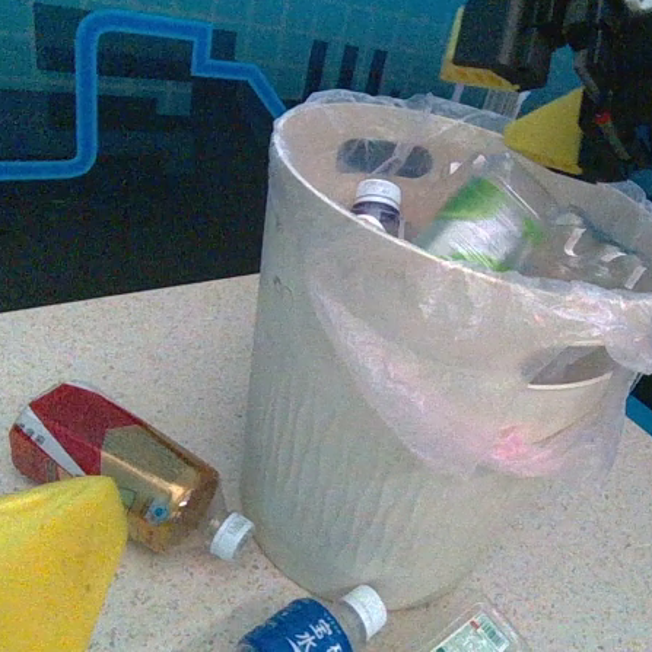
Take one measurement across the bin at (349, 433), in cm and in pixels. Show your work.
Actual size ≈ 36.4 cm
Edge pixels: (454, 583), (495, 114)
Size in pixels = √((495 − 454)² + (583 − 114)²) = 471 px
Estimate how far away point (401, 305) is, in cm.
25.1
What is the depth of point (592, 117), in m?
0.298
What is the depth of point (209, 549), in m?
0.417
